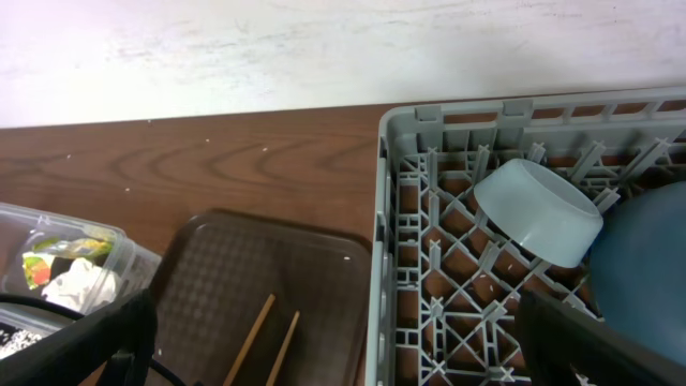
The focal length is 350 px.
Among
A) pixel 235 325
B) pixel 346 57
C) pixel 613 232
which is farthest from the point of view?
pixel 346 57

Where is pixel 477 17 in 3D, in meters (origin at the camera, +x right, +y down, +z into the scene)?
(0.158, -0.199, 0.397)

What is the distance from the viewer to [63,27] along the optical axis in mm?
492

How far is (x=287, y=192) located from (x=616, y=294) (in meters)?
0.39

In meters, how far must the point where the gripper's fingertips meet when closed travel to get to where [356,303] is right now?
0.33

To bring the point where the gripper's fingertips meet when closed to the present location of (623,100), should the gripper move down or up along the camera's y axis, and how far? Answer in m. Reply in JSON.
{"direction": "up", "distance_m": 0.127}

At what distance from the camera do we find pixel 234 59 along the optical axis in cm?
50.2

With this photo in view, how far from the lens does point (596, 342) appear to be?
0.216 ft

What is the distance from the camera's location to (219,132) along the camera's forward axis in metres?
0.60

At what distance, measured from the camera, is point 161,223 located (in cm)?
53.7

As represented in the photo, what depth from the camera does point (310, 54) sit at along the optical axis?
47.6 centimetres

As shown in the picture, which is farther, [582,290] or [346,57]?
[346,57]

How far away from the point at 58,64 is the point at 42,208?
0.25 metres

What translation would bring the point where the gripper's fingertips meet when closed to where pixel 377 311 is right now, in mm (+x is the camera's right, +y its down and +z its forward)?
(34, 72, 213)

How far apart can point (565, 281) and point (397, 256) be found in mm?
175

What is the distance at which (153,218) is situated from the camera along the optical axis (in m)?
0.55

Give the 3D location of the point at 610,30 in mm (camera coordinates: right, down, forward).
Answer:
(305, -181, 389)

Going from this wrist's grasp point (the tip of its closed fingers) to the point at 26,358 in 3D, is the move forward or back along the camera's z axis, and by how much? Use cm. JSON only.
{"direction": "back", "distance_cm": 3.6}

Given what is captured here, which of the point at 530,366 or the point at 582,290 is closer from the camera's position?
the point at 530,366

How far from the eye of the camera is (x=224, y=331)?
0.43 m

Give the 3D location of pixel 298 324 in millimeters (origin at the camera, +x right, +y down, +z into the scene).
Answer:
(-50, 159, 415)

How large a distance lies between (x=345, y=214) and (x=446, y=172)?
0.14 meters

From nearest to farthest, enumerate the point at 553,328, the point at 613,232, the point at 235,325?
the point at 553,328 → the point at 613,232 → the point at 235,325

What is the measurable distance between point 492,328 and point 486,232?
10.6 centimetres

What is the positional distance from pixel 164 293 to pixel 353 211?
283 mm

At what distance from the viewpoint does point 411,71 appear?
0.48 m

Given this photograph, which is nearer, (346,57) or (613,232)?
(613,232)
